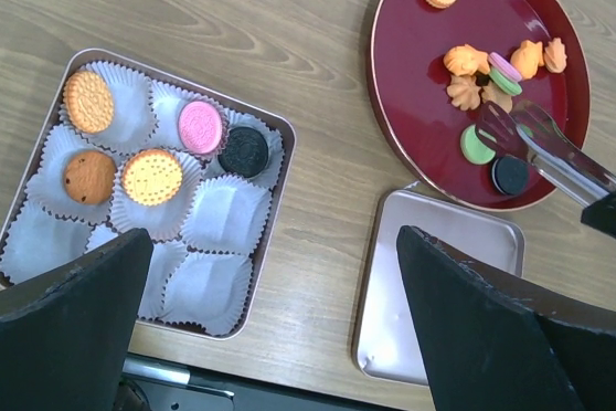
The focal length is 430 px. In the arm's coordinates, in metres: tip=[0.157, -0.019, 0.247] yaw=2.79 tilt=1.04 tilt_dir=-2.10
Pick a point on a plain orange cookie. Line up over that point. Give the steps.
Plain orange cookie: at (152, 177)
Where the gripper would land: (200, 240)
Error right in the picture ≈ -0.038 m
Error up in the picture ≈ 0.049 m
Picture right, in the arm's axes = (cos(yaw), sin(yaw)) = (cos(2.79), sin(2.79)) = (-0.939, 0.344)
Picture up, in the arm's axes = (-sin(yaw), cos(yaw)) = (-0.344, -0.939)
Move = error right * picture right + error up * picture up = -0.038 * (-0.939, 0.344) + 0.049 * (-0.344, -0.939) = (0.019, -0.059) m
New position = tip + move = (0.157, -0.019) + (0.019, -0.059) = (0.176, -0.078) m
Length of the move = sqrt(0.019^2 + (-0.059)^2) = 0.062 m
Lined up already (within 0.02 m)? 0.062 >= 0.02, so no
